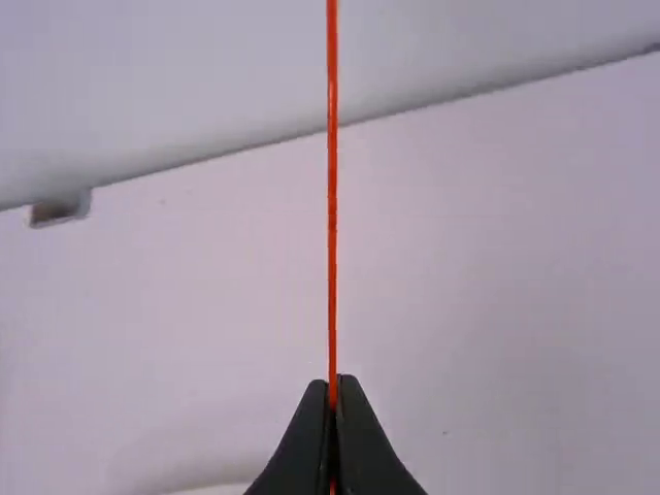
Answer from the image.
So which is further, pixel (199,190) or pixel (125,78)?
Pixel (199,190)
For the log: distance between pixel (207,337) and pixel (199,190)? No need to be exact. Spell it out.
One hundred forty-three millimetres
In three-dimensional space, how far apart are pixel (99,469) and pixel (125,78)? No need to be exact. Spell it out.
Two hundred ninety-nine millimetres
Need to know the nearer one: pixel (99,469) or pixel (216,206).
Pixel (99,469)
I wonder if pixel (238,143) is further away from the camera than pixel (207,337). Yes or no?
Yes
